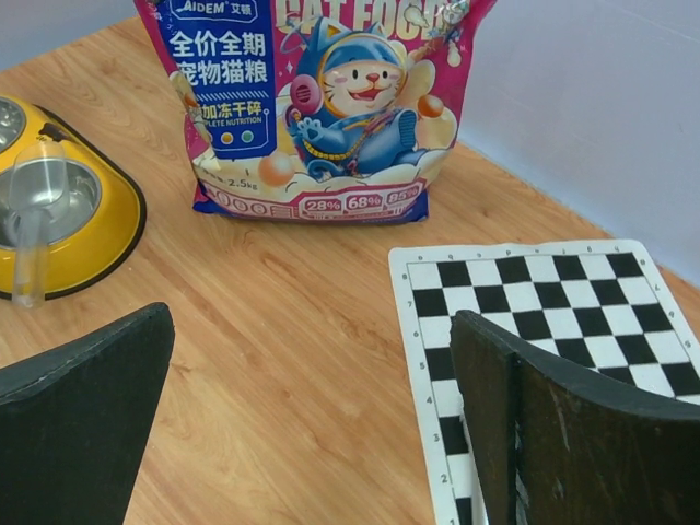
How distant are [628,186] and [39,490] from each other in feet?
2.181

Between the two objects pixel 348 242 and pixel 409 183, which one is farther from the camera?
pixel 348 242

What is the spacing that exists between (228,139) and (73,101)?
387 mm

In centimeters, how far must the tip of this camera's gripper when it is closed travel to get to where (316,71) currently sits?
34.7

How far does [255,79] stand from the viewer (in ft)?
1.423

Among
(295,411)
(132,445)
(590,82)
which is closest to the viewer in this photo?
(132,445)

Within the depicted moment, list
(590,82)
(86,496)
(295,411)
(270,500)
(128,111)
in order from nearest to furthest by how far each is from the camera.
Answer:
(86,496) → (270,500) → (295,411) → (590,82) → (128,111)

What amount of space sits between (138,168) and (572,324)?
58.1 centimetres

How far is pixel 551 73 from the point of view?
1.891ft

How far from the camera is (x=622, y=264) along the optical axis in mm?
602

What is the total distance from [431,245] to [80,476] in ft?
1.732

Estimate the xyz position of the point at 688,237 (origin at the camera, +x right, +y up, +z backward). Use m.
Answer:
(0.408, 0.030, -0.579)

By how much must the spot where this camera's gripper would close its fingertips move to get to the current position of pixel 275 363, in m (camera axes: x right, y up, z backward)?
(-0.066, -0.089, -0.340)

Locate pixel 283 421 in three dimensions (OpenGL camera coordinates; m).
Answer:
(-0.065, -0.156, -0.457)

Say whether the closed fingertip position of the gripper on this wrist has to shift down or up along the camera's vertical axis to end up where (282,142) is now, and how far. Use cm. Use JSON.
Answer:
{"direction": "up", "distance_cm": 14.0}

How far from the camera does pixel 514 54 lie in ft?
1.947

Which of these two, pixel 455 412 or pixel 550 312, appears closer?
pixel 455 412

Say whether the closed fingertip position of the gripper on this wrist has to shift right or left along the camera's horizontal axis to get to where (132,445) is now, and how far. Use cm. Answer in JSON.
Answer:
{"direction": "left", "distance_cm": 4.3}

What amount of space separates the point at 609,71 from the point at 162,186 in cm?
55.5

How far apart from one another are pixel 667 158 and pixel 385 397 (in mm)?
419

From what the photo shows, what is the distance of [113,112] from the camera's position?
0.679m

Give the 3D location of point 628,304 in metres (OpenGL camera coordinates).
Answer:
(0.330, -0.050, -0.569)

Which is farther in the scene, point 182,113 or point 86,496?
point 182,113

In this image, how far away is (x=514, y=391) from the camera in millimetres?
97

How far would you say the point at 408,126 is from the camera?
1.573ft

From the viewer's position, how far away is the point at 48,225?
1.660 feet

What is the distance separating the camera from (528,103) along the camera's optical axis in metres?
0.618
